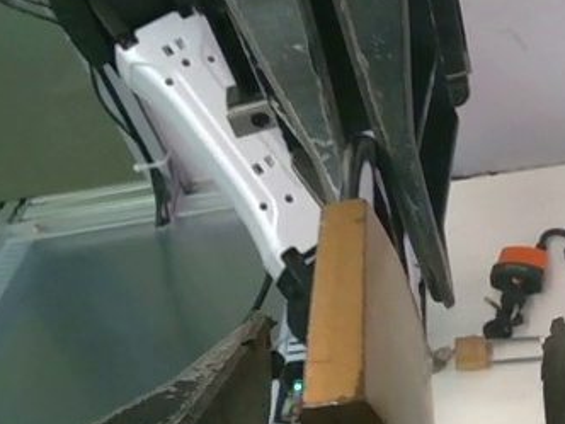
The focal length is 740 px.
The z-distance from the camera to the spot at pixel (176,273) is 79 cm.
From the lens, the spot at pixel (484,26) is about 73 cm away.
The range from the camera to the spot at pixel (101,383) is 70 cm.
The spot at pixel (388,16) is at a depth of 18 cm.
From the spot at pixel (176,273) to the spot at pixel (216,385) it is 69 cm.
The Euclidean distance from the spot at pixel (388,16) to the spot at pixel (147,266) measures 67 cm.
